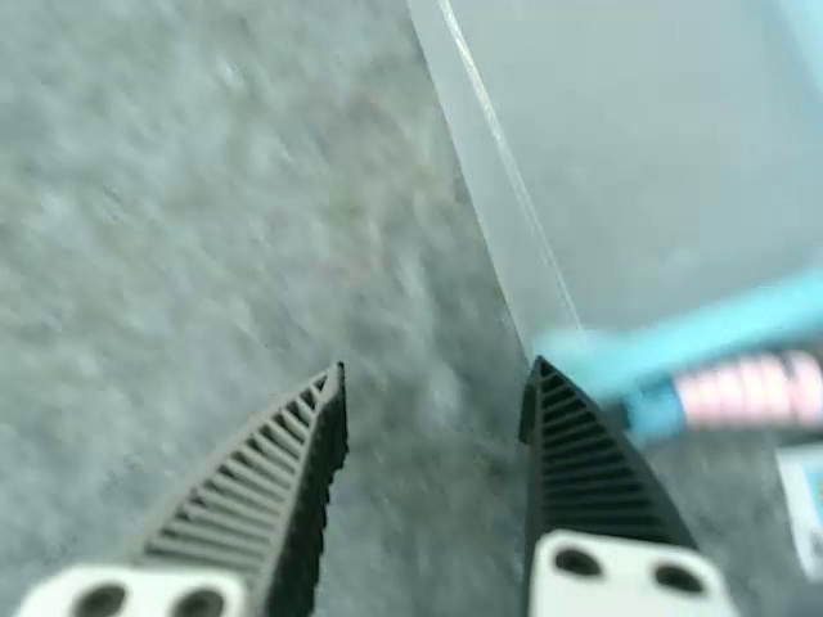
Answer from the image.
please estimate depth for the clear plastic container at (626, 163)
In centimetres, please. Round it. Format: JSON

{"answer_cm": 16}

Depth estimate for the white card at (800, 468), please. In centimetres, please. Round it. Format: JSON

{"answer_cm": 14}

